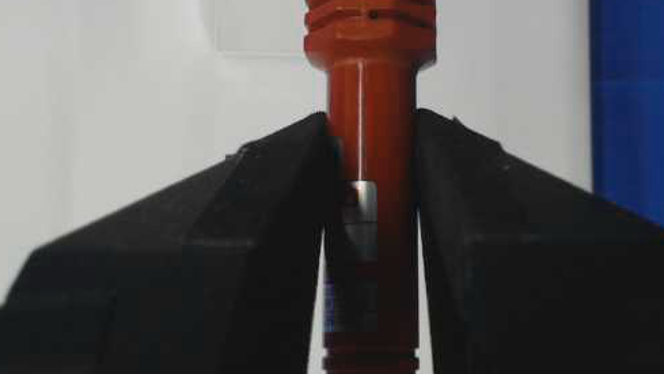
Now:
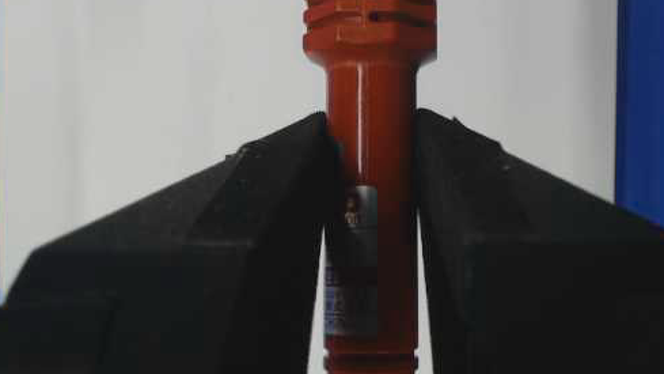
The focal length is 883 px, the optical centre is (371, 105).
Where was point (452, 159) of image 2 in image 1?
on the gripper
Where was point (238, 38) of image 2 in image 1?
hidden
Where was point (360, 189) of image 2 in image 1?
moved
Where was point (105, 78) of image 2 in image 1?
hidden
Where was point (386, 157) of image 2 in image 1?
moved
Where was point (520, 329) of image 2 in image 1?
on the gripper
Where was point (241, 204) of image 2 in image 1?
on the gripper
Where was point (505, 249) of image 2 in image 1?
on the gripper
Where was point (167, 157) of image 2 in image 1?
hidden
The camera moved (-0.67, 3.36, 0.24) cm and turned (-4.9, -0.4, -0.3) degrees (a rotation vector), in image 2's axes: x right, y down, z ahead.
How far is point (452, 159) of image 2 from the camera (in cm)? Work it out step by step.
Same point in image 1: it moves with the camera, so can't triangulate
Estimated depth ≈ 12.0 cm
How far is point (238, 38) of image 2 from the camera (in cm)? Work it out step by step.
Same point in image 1: hidden, so can't triangulate
Estimated depth ≈ 30.6 cm
